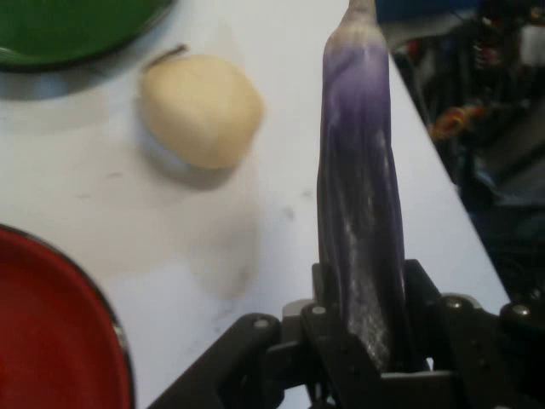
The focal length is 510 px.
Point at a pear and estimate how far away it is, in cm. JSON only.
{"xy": [201, 108], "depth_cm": 34.3}
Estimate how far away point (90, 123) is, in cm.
38.3
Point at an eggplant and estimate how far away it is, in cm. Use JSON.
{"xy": [363, 204], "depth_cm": 17.4}
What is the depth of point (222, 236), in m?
0.369
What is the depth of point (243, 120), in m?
0.355
